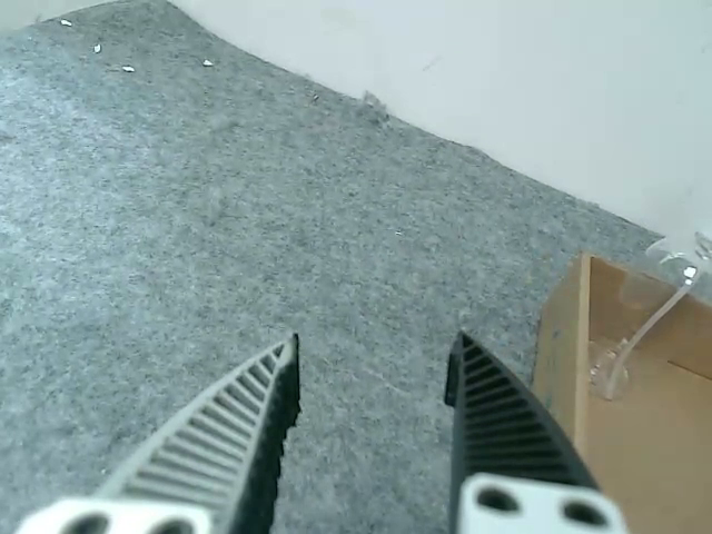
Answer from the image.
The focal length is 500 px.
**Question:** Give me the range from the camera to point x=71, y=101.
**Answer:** Approximately 36.8 cm

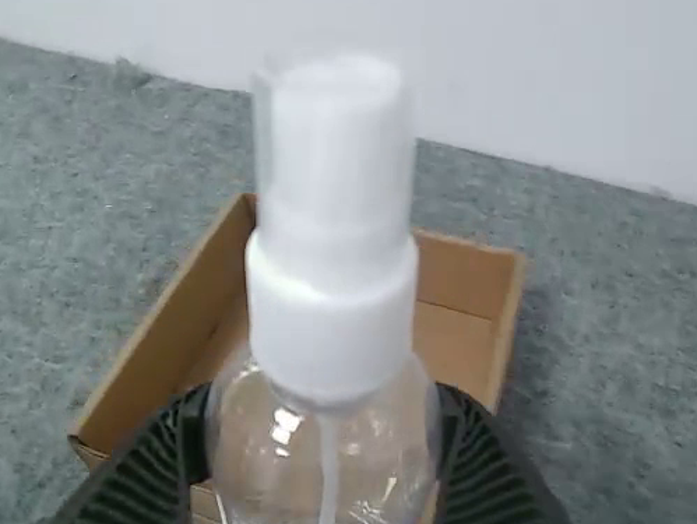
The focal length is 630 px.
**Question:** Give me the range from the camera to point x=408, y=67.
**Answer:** Approximately 41.9 cm

